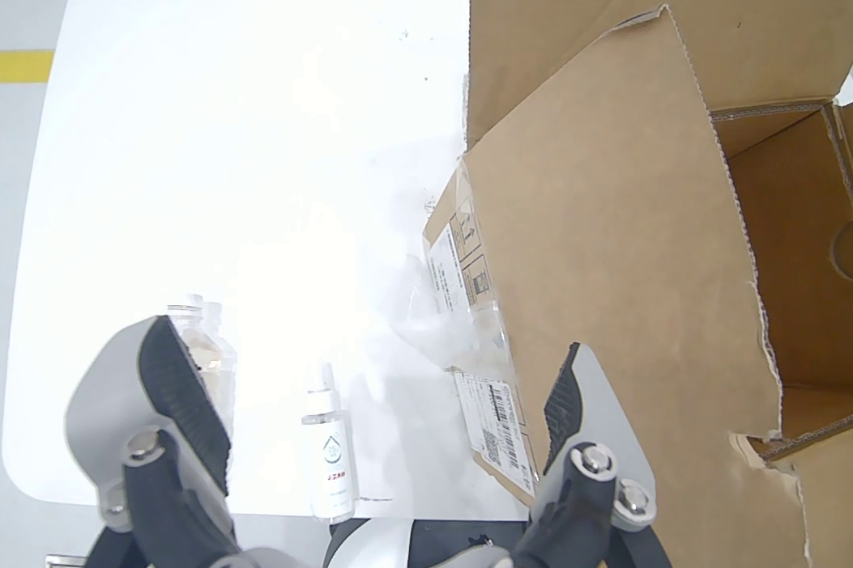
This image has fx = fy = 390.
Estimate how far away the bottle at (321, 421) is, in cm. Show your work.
Actual size ≈ 13.9 cm
Opposite edges: (312, 366), (338, 522)
Size in pixels = √((338 - 312)² + (522 - 366)²) = 158 px
Distance from the camera = focal length × actual size / size in pixels = 390 × 13.9 / 158 = 34.3 cm
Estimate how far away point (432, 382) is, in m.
0.39
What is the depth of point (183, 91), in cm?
38.6
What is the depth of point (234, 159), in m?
0.39
